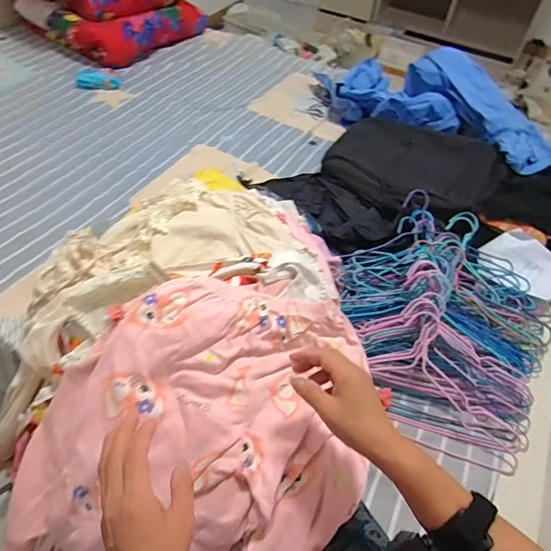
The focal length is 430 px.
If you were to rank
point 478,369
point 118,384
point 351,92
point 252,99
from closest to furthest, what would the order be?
point 118,384 < point 478,369 < point 351,92 < point 252,99

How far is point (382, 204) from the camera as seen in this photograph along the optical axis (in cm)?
109.4

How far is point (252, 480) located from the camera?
498 millimetres

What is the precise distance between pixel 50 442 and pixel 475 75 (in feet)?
4.942

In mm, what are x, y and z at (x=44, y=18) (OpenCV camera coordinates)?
(-845, -937, 1609)

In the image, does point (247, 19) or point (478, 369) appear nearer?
point (478, 369)

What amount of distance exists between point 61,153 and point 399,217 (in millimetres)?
970

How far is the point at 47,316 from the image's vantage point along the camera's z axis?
2.004ft

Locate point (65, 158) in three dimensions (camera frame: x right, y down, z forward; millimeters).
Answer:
(-602, -334, 1246)

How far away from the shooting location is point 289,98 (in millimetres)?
1570

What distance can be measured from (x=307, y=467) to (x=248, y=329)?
186mm

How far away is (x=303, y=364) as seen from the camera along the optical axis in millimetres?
480

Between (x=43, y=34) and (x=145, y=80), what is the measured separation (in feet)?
1.504

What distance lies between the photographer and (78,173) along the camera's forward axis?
1213 millimetres

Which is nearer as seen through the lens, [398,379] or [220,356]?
[220,356]

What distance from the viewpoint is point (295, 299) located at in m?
0.621

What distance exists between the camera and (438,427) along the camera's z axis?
0.783 metres

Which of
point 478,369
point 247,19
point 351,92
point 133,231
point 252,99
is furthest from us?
point 247,19

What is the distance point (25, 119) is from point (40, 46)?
447 mm

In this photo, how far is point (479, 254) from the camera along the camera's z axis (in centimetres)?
98.1

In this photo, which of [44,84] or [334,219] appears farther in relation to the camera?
[44,84]

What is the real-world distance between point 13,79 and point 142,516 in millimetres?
1635

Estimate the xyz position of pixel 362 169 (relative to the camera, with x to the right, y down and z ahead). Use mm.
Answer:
(240, -289, 1186)
